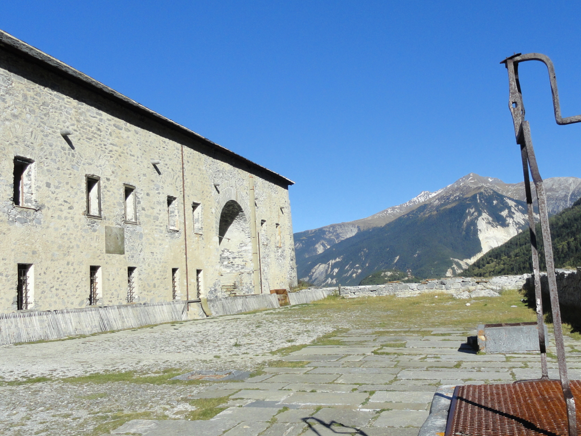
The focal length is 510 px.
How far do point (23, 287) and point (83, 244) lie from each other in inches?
104

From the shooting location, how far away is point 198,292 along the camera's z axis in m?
25.7

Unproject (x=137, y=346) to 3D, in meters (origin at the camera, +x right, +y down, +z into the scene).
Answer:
(-3.54, 3.01, 12.26)

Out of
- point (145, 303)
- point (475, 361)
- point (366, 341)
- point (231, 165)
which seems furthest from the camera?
point (231, 165)

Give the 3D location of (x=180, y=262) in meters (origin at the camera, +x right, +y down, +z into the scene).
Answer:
(-4.98, 2.06, 23.84)

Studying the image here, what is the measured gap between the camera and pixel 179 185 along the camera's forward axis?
24475 mm

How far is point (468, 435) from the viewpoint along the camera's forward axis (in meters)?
2.33

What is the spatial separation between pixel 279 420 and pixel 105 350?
7.49m

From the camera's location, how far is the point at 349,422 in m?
5.07

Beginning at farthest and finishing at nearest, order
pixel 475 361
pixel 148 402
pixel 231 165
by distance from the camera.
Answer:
pixel 231 165
pixel 475 361
pixel 148 402

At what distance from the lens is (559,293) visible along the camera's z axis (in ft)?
59.5

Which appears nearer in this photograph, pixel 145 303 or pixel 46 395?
pixel 46 395

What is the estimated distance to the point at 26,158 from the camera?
16410 mm

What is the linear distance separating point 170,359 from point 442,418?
8.10m

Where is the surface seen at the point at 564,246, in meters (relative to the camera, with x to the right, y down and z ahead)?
(32.31, 3.36, 57.80)

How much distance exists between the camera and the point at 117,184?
20.5 m

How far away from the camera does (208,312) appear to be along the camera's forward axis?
21.5 m

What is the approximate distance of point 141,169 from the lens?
72.0 ft

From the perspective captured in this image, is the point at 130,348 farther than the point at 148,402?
Yes

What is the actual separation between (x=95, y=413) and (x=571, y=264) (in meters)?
50.1

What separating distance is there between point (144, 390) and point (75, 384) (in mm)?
1363

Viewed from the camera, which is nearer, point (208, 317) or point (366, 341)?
point (366, 341)

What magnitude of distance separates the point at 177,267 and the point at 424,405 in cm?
1932
